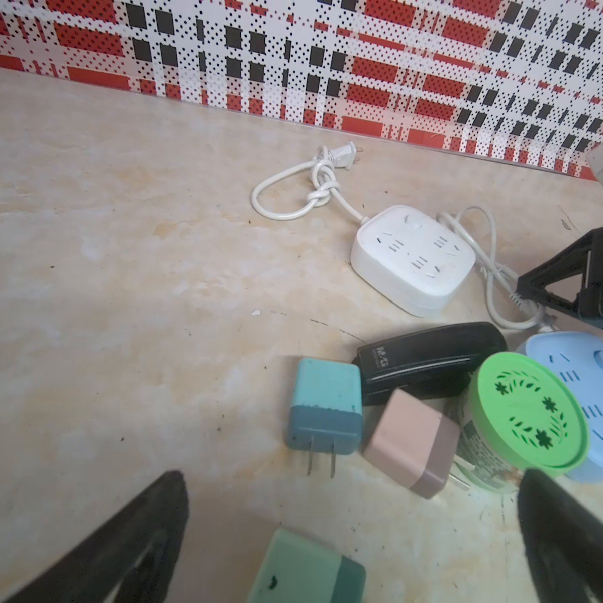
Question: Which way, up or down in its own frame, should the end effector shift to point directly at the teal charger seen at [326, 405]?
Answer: Down.

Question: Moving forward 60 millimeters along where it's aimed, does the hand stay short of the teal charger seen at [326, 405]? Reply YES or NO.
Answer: YES.

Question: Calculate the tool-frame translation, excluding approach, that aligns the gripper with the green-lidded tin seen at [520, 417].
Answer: Right: 9.7 centimeters, then down: 5.5 centimeters.

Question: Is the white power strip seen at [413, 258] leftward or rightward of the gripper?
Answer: Right.

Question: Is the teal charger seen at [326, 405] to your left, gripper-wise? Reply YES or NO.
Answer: YES.

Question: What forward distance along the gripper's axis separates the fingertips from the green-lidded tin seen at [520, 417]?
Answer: 8.0 centimeters.

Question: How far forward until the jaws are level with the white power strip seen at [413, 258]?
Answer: 21.1 centimeters.

